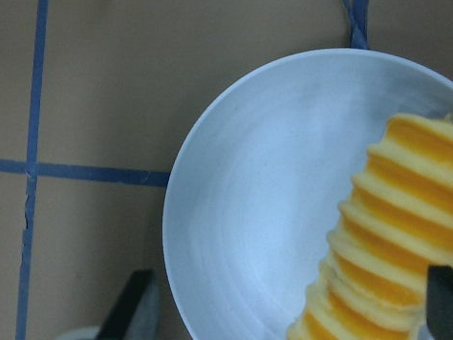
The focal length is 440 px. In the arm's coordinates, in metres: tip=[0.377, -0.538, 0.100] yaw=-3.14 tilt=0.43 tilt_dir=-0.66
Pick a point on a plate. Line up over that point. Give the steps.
Plate: at (266, 164)
Where the gripper would land: (325, 249)
Error right in the picture ≈ -0.042 m
Error up in the picture ≈ 0.045 m
Picture right, in the arm's axes = (cos(yaw), sin(yaw)) = (cos(-3.14), sin(-3.14)) = (-1.000, -0.002)
Picture up, in the arm's axes = (-sin(yaw), cos(yaw)) = (0.002, -1.000)
Move = error right * picture right + error up * picture up = -0.042 * (-1.000, -0.002) + 0.045 * (0.002, -1.000) = (0.042, -0.045) m
Target = tip + move = (0.377, -0.538) + (0.042, -0.045) = (0.419, -0.583) m
Length of the move = sqrt(0.042^2 + (-0.045)^2) = 0.062 m
Lined up to begin with (within 0.02 m)? 0.062 >= 0.02, so no
